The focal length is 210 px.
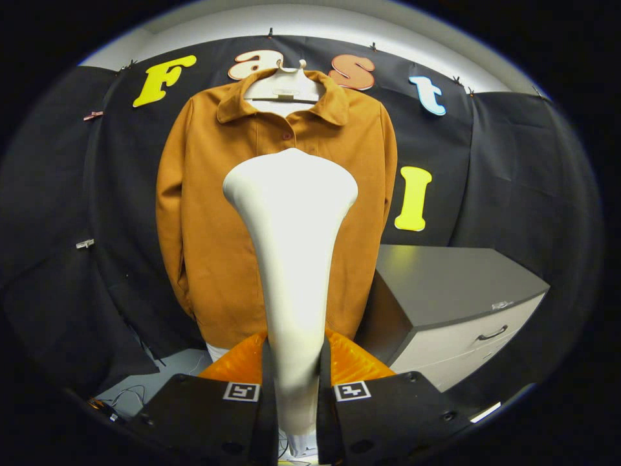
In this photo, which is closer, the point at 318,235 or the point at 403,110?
the point at 318,235

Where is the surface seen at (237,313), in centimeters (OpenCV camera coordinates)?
(-13.7, 17.3, 35.5)

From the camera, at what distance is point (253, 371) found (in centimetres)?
7.9

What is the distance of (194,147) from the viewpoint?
0.922ft

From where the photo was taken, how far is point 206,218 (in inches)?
12.34

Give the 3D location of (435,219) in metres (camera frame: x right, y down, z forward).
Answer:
(0.586, -0.077, 0.874)

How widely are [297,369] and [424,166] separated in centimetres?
94.0

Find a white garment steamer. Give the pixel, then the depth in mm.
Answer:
(292, 259), 109 mm

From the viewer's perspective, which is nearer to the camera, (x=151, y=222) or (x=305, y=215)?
(x=305, y=215)

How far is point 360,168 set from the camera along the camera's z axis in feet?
1.087

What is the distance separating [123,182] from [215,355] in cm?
78.1

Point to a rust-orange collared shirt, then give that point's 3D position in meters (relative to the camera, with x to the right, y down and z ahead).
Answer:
(204,213), at (-0.171, -0.038, 0.311)

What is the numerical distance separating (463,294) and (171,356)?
1.624m

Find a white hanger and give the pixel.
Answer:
(285,87)

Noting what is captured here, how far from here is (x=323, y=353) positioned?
101 millimetres

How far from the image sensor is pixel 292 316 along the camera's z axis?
0.105 metres

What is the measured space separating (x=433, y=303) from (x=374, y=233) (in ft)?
0.544

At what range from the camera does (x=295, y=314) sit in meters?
0.105

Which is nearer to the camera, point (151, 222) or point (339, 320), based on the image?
point (339, 320)

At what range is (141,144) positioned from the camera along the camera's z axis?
532mm
